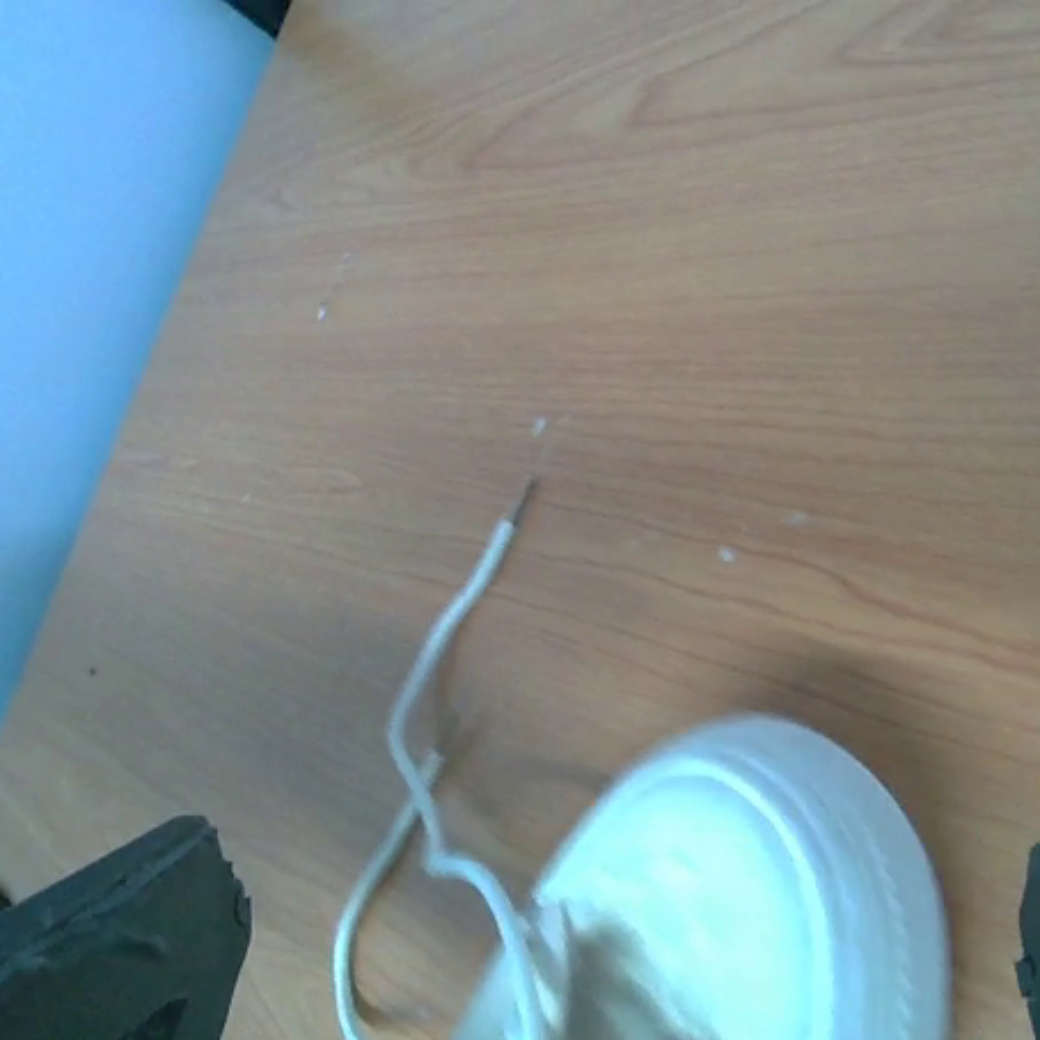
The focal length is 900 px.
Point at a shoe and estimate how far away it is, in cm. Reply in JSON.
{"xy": [738, 917], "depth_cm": 18.3}
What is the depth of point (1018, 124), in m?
0.252
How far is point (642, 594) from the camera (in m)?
0.288
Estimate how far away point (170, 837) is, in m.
0.082
